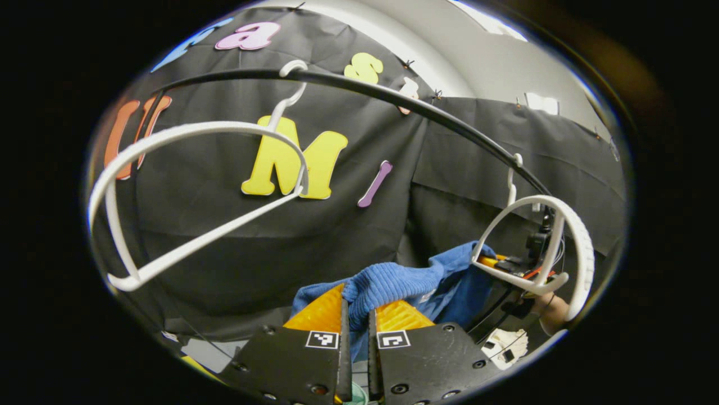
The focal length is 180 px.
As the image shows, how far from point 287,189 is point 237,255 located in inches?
11.28

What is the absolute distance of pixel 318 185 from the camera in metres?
0.57

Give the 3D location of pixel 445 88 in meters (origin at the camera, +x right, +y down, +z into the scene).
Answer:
(0.664, -1.016, 0.952)

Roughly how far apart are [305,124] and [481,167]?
2.469 ft

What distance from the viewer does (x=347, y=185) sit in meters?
0.66

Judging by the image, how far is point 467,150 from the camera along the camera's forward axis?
72.2cm

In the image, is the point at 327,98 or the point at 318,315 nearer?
the point at 318,315

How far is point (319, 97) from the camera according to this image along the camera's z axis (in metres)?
0.47

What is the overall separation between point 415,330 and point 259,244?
54.7 centimetres

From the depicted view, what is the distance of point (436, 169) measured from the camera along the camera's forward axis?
838 millimetres

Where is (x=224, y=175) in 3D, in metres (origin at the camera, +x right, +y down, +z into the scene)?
(-0.351, -0.092, 0.374)

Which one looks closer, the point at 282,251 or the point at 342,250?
the point at 282,251

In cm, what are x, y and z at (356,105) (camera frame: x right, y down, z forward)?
(-0.4, -42.4, 56.9)

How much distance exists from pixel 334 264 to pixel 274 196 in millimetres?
441

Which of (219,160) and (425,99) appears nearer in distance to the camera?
(219,160)

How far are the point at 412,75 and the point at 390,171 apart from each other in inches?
24.77

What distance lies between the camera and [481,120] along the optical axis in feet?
2.16

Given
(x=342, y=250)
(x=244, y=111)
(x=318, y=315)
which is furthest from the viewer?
(x=342, y=250)

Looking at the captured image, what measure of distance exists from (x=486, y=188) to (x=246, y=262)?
987mm

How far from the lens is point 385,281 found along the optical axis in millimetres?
113

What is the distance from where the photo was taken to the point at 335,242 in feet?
2.32

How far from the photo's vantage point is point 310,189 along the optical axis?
555 mm

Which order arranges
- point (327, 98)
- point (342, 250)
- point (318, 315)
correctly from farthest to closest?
1. point (342, 250)
2. point (327, 98)
3. point (318, 315)
